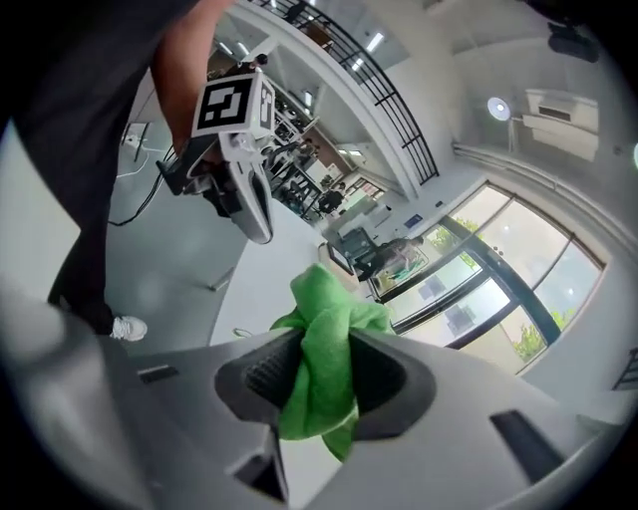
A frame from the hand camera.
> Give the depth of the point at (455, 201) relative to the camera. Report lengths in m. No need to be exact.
About 2.9 metres.
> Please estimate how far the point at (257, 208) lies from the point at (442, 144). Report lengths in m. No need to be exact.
About 5.5 metres.
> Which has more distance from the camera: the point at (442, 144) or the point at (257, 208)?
The point at (442, 144).
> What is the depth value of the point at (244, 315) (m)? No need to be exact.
About 0.2 metres.
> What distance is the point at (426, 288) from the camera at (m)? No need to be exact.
About 2.8 metres.
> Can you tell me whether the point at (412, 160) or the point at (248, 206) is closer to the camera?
The point at (248, 206).
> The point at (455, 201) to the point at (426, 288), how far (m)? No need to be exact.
About 2.3 metres.
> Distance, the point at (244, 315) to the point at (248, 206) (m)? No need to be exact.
About 0.2 metres.
